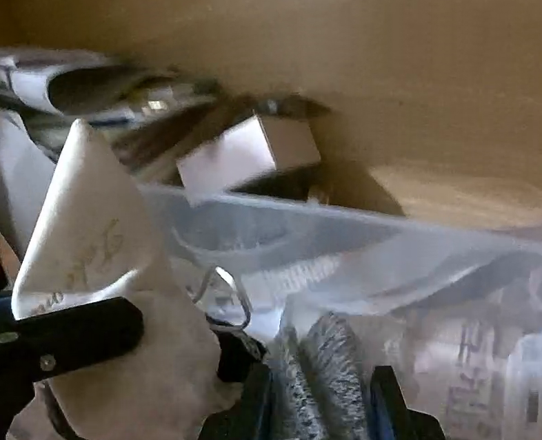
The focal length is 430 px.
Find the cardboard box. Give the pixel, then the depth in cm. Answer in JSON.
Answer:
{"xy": [536, 96], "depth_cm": 21.6}

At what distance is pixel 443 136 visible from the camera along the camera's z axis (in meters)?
0.261

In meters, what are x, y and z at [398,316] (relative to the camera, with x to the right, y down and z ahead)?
(0.073, 0.055, 0.232)

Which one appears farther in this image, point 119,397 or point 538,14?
point 538,14

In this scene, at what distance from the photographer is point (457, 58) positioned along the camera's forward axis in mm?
230

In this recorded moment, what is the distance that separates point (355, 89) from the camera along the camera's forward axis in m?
0.275

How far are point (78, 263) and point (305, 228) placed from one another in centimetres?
12.0

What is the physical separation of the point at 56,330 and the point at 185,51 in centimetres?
27.2

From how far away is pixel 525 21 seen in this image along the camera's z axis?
0.196 m

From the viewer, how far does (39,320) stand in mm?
106

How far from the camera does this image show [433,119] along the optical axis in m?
0.259

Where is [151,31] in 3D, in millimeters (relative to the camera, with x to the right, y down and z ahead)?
(-103, -161, 326)

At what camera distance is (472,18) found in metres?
0.213

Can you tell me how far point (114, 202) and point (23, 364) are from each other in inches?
2.80

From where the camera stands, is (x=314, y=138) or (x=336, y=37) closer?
(x=336, y=37)

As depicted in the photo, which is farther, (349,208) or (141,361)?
(349,208)

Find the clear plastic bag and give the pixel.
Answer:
(467, 288)

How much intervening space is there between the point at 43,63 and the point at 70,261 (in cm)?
17.7

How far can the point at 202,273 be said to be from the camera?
276mm
